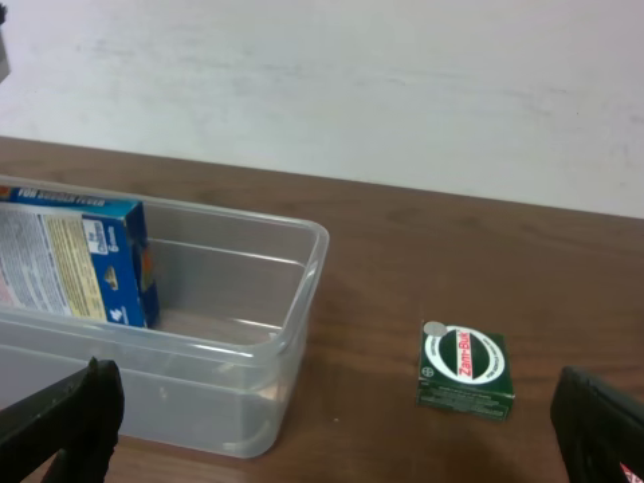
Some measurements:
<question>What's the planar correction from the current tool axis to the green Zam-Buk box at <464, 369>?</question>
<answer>Shift 8.6 centimetres right and 13.2 centimetres down.</answer>
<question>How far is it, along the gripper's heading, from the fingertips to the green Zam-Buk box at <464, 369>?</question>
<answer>Estimated 16.1 centimetres.</answer>
